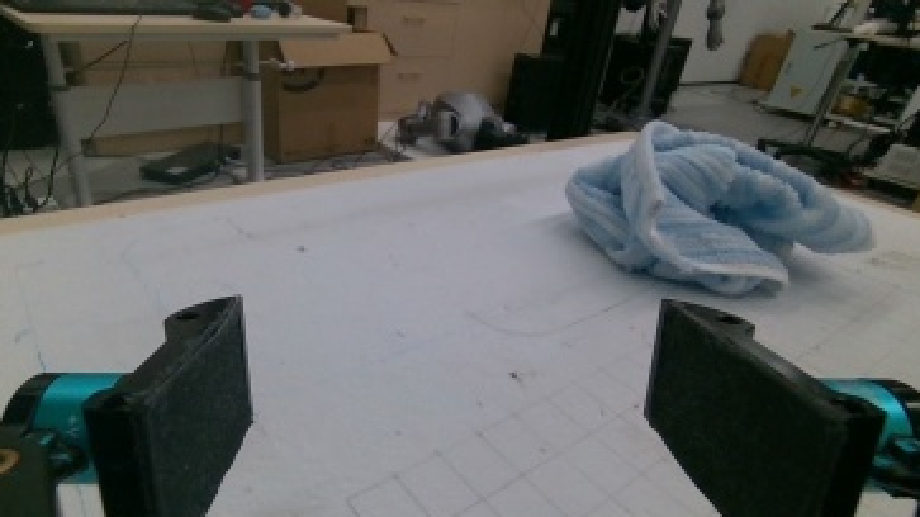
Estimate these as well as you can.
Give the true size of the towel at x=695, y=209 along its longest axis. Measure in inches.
Roughly 7.3 in.

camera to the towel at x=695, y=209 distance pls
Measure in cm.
The depth is 33.8 cm.

